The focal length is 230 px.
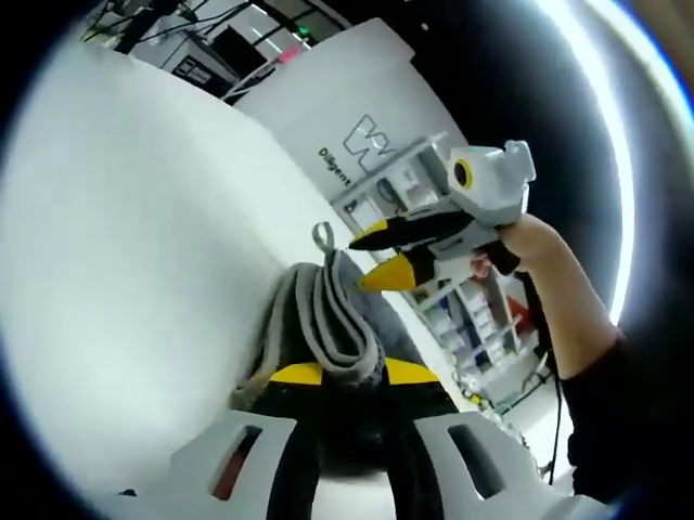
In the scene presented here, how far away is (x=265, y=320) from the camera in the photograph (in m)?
0.158

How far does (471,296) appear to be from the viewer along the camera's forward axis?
9.150ft

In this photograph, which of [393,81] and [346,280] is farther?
[393,81]

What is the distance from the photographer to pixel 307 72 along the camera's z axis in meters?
1.939

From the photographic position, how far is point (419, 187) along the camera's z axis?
7.541 feet

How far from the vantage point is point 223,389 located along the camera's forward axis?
3.49 inches

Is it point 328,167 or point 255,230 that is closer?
point 255,230

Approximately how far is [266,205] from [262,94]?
2617mm

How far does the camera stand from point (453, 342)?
10.331 ft

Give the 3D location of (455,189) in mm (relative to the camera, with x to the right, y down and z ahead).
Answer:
(108, -72, 211)

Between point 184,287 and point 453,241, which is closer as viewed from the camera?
point 184,287

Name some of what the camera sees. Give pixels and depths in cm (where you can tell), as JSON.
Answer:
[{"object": "grey towel", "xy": [325, 314]}, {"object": "white table", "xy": [129, 271]}, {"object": "white panel", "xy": [368, 98], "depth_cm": 222.5}]

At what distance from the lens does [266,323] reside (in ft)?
0.515

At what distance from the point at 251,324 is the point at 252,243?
3.79 inches

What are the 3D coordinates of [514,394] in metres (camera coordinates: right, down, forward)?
(1.434, 1.191, 1.367)

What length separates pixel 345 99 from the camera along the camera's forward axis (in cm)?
219.6

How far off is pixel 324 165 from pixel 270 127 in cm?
80.6

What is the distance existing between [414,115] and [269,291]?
116.77 inches
